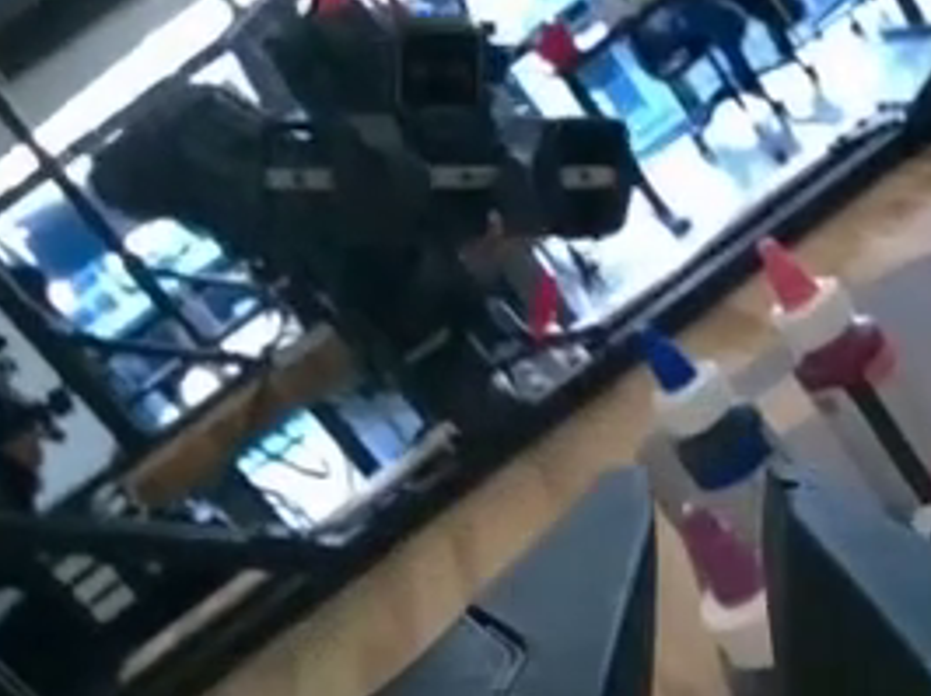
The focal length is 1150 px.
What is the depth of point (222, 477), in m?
1.70
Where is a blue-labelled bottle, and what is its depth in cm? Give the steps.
Position in the image: (715, 431)
Opposite edges: (675, 454), (759, 410)
Size in pixels = √((759 - 675)² + (454 - 410)²) = 95 px
Physical size ≈ 3.4 cm
Distance from the camera = focal length · physical size / size in pixels = 1150 · 3.4 / 95 = 41.2 cm
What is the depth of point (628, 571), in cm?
8.1
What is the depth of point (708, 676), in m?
0.42
